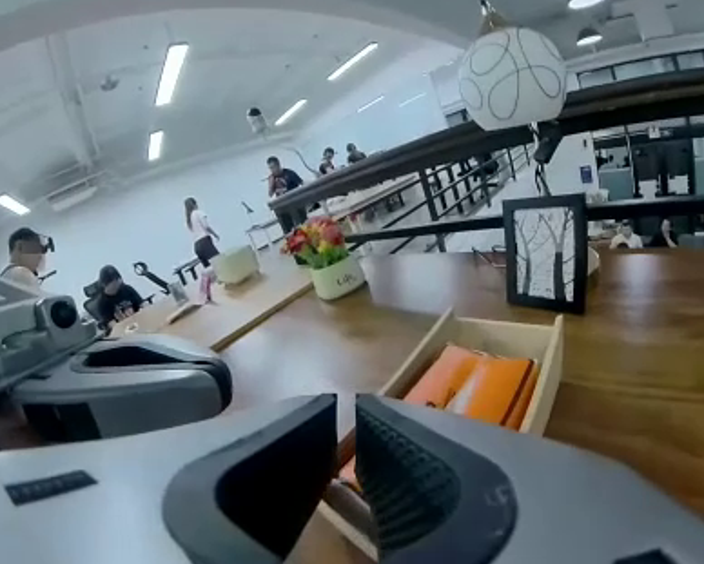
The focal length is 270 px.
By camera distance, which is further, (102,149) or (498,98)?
(102,149)

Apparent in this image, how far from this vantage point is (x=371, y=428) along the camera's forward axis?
90mm

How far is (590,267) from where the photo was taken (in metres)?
0.327

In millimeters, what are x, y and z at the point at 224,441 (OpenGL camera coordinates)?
(-34, -44, -65)

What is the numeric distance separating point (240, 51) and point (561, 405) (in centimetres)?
462.0

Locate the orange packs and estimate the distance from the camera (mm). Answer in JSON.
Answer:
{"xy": [483, 385], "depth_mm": 186}

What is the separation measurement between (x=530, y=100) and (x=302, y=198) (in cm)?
89.3

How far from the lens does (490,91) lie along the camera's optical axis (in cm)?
23.8

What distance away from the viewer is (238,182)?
16.517 feet

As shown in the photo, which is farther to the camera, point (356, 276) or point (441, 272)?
point (356, 276)

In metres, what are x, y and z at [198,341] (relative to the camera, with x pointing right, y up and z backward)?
(-0.393, -0.158, -0.643)

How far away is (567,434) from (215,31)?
4.219 meters

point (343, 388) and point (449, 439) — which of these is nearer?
point (449, 439)

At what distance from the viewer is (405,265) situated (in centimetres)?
65.9

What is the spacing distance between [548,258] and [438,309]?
0.190 meters

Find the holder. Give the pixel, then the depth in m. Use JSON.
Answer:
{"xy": [548, 354], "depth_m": 0.181}

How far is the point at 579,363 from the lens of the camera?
9.47 inches

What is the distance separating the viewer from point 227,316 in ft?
2.422

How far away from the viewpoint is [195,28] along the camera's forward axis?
2.126 metres
